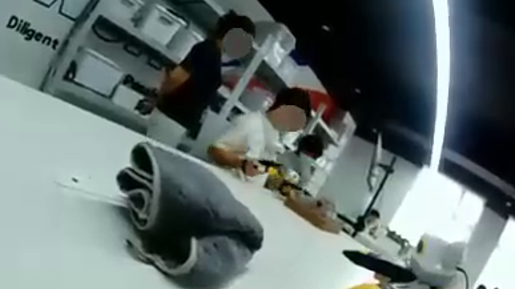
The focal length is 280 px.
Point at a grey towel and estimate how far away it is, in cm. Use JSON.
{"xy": [200, 235], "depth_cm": 29.6}
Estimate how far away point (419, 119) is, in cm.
396.6
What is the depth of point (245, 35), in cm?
153.7
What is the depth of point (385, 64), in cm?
324.2
